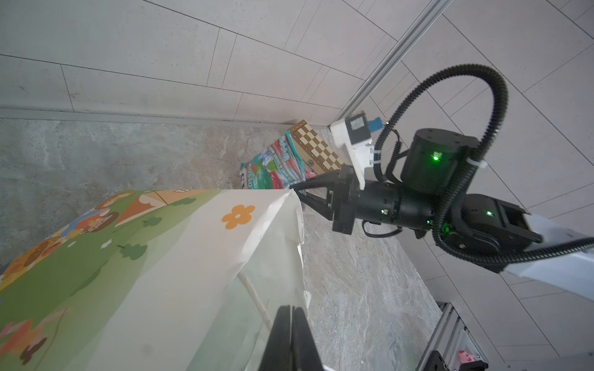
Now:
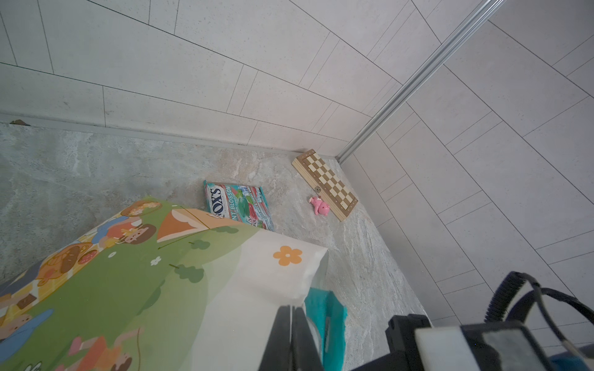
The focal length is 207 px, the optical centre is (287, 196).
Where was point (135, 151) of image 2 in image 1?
[111, 138]
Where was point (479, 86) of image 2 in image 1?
[480, 37]
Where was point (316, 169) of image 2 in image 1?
[307, 141]
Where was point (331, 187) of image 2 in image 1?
[325, 160]
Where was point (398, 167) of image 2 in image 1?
[392, 134]
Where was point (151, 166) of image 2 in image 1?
[131, 152]
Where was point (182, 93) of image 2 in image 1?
[153, 67]
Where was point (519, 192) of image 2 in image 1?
[515, 152]
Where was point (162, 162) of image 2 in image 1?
[143, 147]
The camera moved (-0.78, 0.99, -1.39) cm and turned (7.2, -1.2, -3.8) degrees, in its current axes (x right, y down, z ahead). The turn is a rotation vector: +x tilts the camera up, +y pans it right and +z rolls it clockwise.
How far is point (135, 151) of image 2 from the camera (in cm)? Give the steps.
In image 1: (111, 138)
Lens distortion: small
With the camera's turn undone = (111, 138) rotated by (-7.2, 1.2, 3.8) degrees = (127, 155)
Parallax in x = 127 - 135 = -8 px, too small to triangulate
Estimated depth ~ 41.3 cm
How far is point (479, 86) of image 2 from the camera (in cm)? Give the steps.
In image 1: (480, 37)
Lens distortion: small, but non-square pixels can throw off triangulation
Estimated depth ~ 59.8 cm
